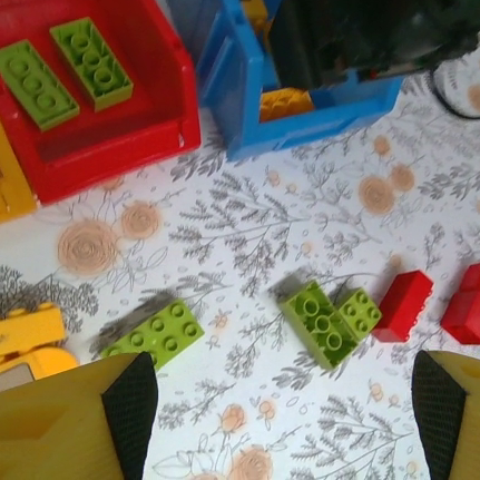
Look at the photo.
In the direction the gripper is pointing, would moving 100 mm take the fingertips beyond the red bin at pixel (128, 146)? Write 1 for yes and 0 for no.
0

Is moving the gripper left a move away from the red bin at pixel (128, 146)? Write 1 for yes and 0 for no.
0

